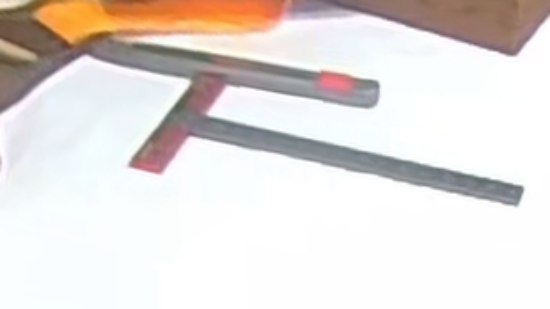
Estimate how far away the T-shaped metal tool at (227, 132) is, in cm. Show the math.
Opposite edges: (129, 159), (523, 194)
Real size parallel to the image plane ≈ 18.3 cm
Apparent size = √((523 - 129)² + (194 - 159)²) = 396 px
Focal length ≈ 1310 px
Distance = focal length × real size / apparent size = 1310 × 18.3 / 396 = 60.5 cm
